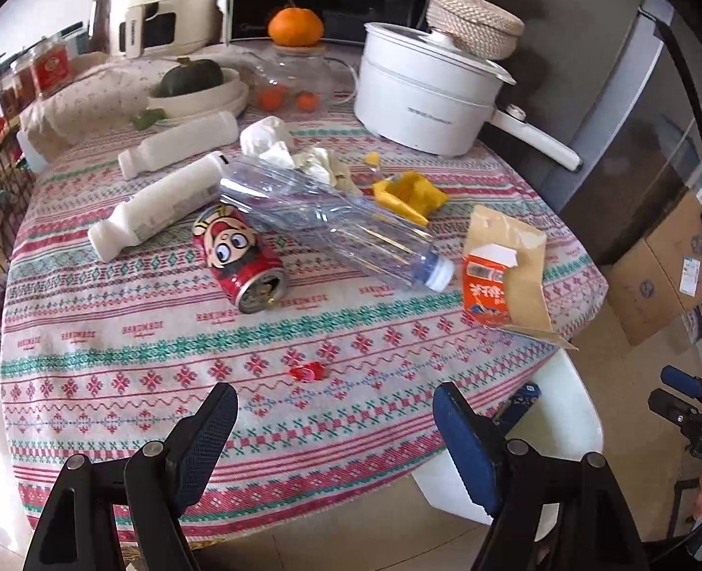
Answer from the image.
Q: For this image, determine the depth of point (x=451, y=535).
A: 0.412 m
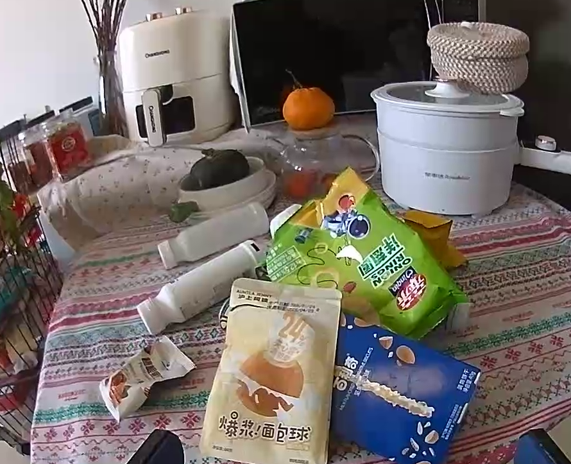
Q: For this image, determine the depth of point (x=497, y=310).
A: 0.392 m
